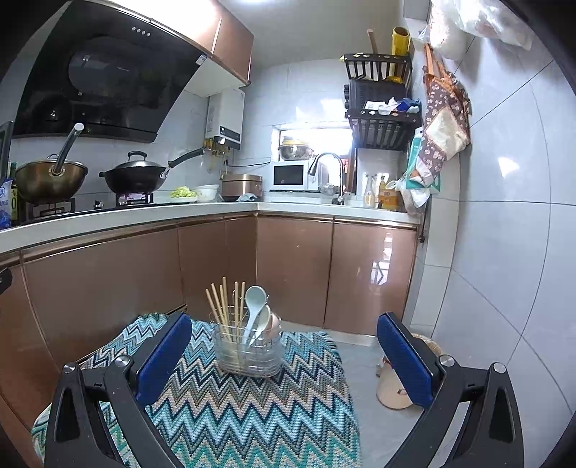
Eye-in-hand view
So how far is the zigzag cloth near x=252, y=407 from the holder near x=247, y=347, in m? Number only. 0.119
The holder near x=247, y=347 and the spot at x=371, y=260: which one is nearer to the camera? holder near x=247, y=347
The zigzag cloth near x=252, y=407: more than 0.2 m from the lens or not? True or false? True.
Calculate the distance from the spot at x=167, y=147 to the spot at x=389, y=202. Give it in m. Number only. 1.537
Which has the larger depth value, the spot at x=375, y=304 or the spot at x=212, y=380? spot at x=375, y=304
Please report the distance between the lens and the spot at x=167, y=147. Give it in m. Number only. 1.168
